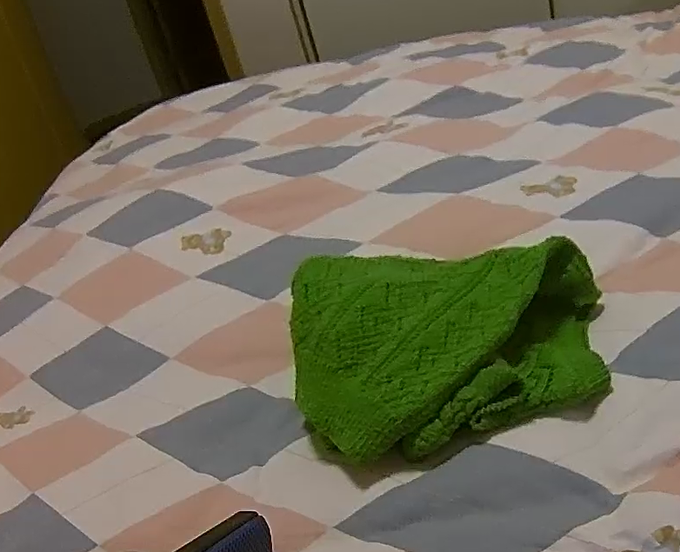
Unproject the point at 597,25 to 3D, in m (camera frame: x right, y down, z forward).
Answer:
(0.530, -0.568, 1.277)

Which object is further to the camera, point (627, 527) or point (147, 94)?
point (147, 94)

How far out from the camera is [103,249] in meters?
0.991

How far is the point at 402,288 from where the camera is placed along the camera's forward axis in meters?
0.609

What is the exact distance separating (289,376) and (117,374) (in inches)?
9.86

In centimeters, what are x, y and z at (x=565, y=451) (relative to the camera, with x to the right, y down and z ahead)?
(18.3, 14.2, 49.5)

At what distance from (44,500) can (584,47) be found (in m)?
1.195

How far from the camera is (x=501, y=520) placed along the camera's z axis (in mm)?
465

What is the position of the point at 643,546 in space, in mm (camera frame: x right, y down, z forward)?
(215, 193, 403)

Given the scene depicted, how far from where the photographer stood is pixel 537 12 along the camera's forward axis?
2170mm

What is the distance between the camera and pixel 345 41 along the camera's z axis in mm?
2330

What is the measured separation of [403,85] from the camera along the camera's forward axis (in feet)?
4.024

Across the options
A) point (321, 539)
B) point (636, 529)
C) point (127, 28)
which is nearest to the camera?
point (636, 529)

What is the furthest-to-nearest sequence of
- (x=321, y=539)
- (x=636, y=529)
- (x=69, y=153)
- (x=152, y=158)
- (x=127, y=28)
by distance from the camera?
(x=127, y=28) > (x=69, y=153) > (x=152, y=158) > (x=321, y=539) > (x=636, y=529)

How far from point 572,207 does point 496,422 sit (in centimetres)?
36.8

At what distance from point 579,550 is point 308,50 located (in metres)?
2.238

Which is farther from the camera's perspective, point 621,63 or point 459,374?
point 621,63

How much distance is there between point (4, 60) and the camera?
2135 mm

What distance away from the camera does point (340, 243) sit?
85.6 centimetres

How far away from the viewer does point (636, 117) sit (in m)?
0.914

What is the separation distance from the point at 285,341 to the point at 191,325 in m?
0.149

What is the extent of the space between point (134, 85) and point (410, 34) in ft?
6.596

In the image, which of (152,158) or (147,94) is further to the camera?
(147,94)
